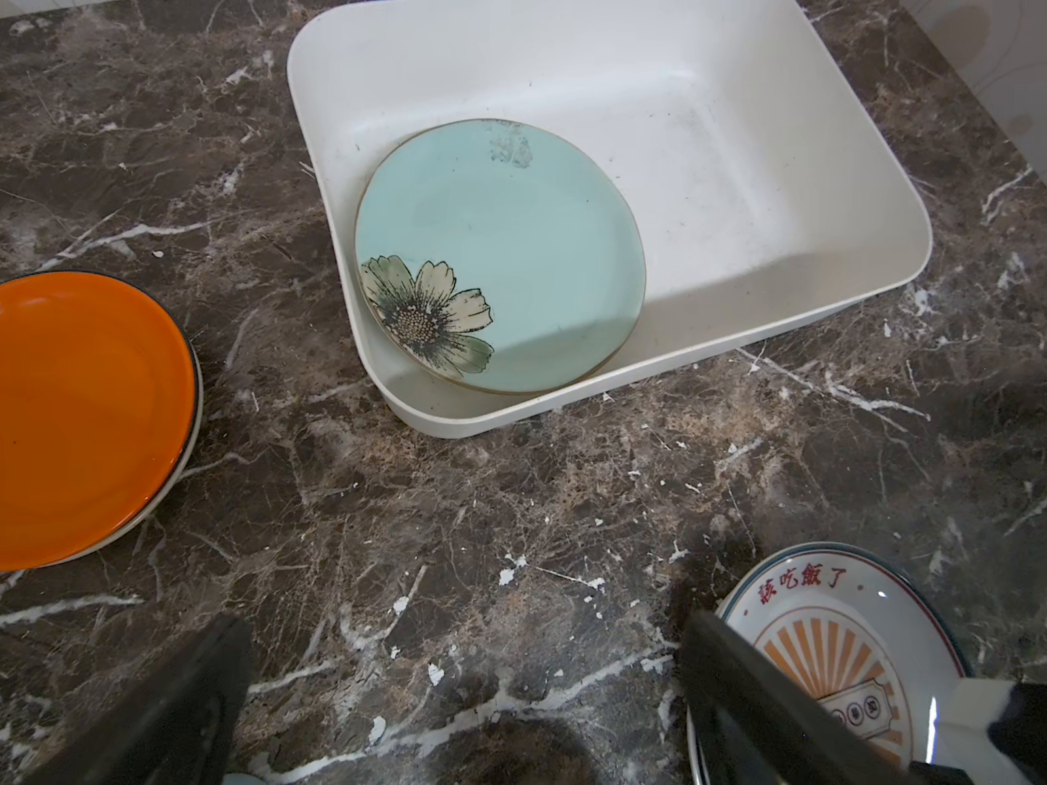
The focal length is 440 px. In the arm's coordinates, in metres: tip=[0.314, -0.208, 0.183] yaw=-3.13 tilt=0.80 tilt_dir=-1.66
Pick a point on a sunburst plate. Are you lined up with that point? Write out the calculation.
Sunburst plate: at (826, 612)
Where the gripper would land if lowered vertically: (426, 587)
Gap right in the image ≈ 0.242 m
Gap up in the image ≈ -0.015 m
Image right, in the arm's axes = (cos(yaw), sin(yaw)) = (cos(-3.13), sin(-3.13)) = (-1.000, -0.012)
Image up, in the arm's axes = (-sin(yaw), cos(yaw)) = (0.012, -1.000)
Move = gap right × image right + gap up × image up = 0.242 × (-1.000, -0.012) + (-0.015) × (0.012, -1.000) = (-0.242, 0.012) m
Goal = tip + move = (0.314, -0.208) + (-0.242, 0.012) = (0.072, -0.196) m
Length of the move = √((-0.242)² + 0.012²) = 0.242 m
Lined up (within 0.02 m)? 0.242 ≥ 0.02, so no
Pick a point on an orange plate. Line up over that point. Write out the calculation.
Orange plate: at (31, 420)
Where the gripper would land if lowered vertically: (426, 587)
Gap right in the image ≈ -0.221 m
Gap up in the image ≈ 0.084 m
Image right, in the arm's axes = (cos(yaw), sin(yaw)) = (cos(-3.13), sin(-3.13)) = (-1.000, -0.012)
Image up, in the arm's axes = (-sin(yaw), cos(yaw)) = (0.012, -1.000)
Move = gap right × image right + gap up × image up = -0.221 × (-1.000, -0.012) + 0.084 × (0.012, -1.000) = (0.222, -0.081) m
Goal = tip + move = (0.314, -0.208) + (0.222, -0.081) = (0.536, -0.289) m
Length of the move = √(0.222² + (-0.081)²) = 0.236 m
Lined up already (within 0.02 m)? 0.236 ≥ 0.02, so no
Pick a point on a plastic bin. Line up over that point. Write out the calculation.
Plastic bin: at (453, 424)
Where the gripper would land if lowered vertically: (426, 587)
Gap right in the image ≈ 0.008 m
Gap up in the image ≈ 0.072 m
Image right, in the arm's axes = (cos(yaw), sin(yaw)) = (cos(-3.13), sin(-3.13)) = (-1.000, -0.012)
Image up, in the arm's axes = (-sin(yaw), cos(yaw)) = (0.012, -1.000)
Move = gap right × image right + gap up × image up = 0.008 × (-1.000, -0.012) + 0.072 × (0.012, -1.000) = (-0.007, -0.072) m
Goal = tip + move = (0.314, -0.208) + (-0.007, -0.072) = (0.307, -0.280) m
Length of the move = √((-0.007)² + (-0.072)²) = 0.072 m
Lined up already (within 0.02 m)? 0.072 ≥ 0.02, so no
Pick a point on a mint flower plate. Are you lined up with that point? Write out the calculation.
Mint flower plate: at (507, 250)
Where the gripper would land if lowered vertically: (426, 587)
Gap right in the image ≈ 0.050 m
Gap up in the image ≈ 0.202 m
Image right, in the arm's axes = (cos(yaw), sin(yaw)) = (cos(-3.13), sin(-3.13)) = (-1.000, -0.012)
Image up, in the arm's axes = (-sin(yaw), cos(yaw)) = (0.012, -1.000)
Move = gap right × image right + gap up × image up = 0.050 × (-1.000, -0.012) + 0.202 × (0.012, -1.000) = (-0.048, -0.203) m
Goal = tip + move = (0.314, -0.208) + (-0.048, -0.203) = (0.266, -0.411) m
Length of the move = √((-0.048)² + (-0.203)²) = 0.209 m
Lined up (within 0.02 m)? 0.209 ≥ 0.02, so no
